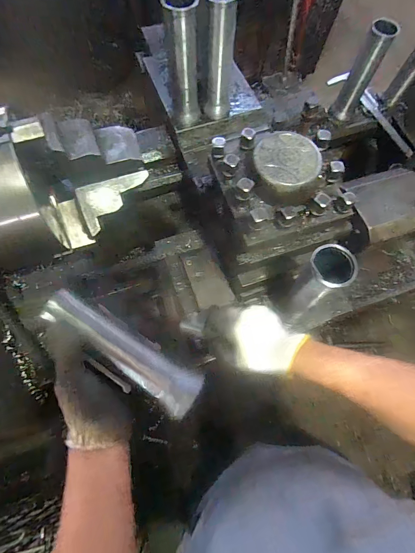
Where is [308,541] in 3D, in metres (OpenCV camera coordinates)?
(0.083, 0.217, 0.252)

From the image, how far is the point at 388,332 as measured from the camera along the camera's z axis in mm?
1437

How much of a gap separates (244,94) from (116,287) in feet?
1.50

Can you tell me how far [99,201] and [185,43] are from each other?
27.5 centimetres

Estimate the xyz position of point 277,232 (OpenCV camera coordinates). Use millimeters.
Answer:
(91, -57, 400)

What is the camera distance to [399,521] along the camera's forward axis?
0.766 feet

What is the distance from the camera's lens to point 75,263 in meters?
0.68

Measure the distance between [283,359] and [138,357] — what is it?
18.4 centimetres

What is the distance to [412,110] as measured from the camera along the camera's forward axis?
74.8 centimetres

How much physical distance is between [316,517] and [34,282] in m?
0.60

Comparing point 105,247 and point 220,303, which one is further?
point 105,247

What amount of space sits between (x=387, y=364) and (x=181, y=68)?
526 millimetres

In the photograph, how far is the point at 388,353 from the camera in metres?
1.42

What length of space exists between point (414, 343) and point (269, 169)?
56.12 inches

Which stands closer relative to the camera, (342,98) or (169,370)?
(169,370)

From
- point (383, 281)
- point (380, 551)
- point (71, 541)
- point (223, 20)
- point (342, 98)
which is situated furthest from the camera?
point (342, 98)

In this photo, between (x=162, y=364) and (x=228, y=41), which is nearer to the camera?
(x=162, y=364)

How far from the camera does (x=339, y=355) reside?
0.38 metres

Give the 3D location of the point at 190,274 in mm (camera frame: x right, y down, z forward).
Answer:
(-31, -4, 548)

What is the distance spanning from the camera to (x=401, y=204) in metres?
0.49

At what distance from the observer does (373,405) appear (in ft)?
1.12

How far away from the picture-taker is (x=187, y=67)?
504 mm

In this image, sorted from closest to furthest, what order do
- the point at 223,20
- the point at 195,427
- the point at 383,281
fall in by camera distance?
the point at 223,20 → the point at 383,281 → the point at 195,427
